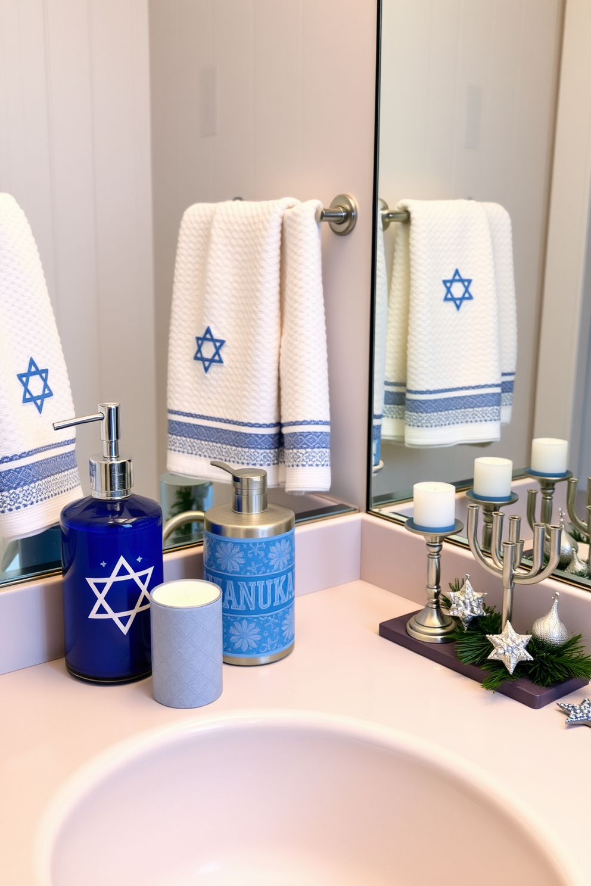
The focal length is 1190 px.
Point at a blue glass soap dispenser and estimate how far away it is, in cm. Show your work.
Position in the image: (109, 565)
Endpoints: (109, 403), (109, 682)
Size in pixels = 682 - 403 = 279 px
Physical size: about 20.4 cm
Depth = focal length * physical size / size in pixels = 1190 * 20.4 / 279 = 87.0 cm
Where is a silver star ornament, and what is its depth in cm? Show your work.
Position in the image: (466, 604)
Endpoints: (464, 630), (466, 573)
Size in pixels = sqrt((466 - 464)^2 + (630 - 573)^2) = 57 px
Physical size: about 4.4 cm
Depth = focal length * physical size / size in pixels = 1190 * 4.4 / 57 = 91.9 cm
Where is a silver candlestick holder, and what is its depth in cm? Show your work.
Position in the image: (432, 611)
Endpoints: (431, 642), (434, 533)
Size in pixels = sqrt((434 - 431)^2 + (642 - 533)^2) = 109 px
Physical size: about 8.7 cm
Depth = focal length * physical size / size in pixels = 1190 * 8.7 / 109 = 95.0 cm
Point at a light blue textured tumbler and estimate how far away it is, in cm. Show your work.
Position in the image: (186, 643)
Endpoints: (186, 707), (187, 579)
Size in pixels = sqrt((187 - 186)^2 + (707 - 579)^2) = 128 px
Physical size: about 9.2 cm
Depth = focal length * physical size / size in pixels = 1190 * 9.2 / 128 = 85.5 cm
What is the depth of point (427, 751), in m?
0.810
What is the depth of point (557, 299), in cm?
92.7
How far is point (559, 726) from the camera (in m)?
0.837
